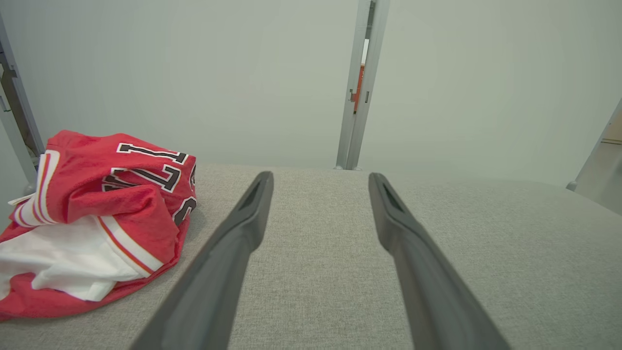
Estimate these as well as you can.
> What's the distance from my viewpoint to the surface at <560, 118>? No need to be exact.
~0.82 m
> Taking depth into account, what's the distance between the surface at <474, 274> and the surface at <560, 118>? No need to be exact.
~0.94 m
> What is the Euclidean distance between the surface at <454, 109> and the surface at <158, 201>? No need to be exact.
~0.86 m
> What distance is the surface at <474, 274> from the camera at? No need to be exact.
~0.28 m
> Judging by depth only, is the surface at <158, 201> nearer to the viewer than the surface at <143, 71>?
yes
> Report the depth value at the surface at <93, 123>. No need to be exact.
~0.71 m
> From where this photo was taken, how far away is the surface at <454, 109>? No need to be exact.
~0.78 m
